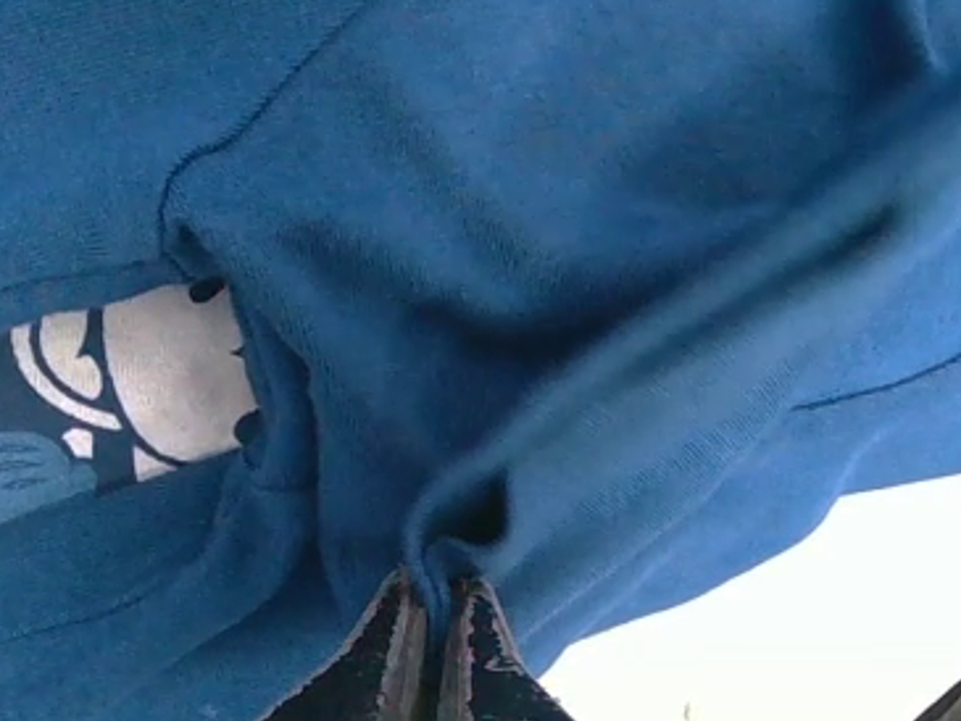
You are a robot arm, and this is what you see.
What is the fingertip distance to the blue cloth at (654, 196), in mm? 76 mm
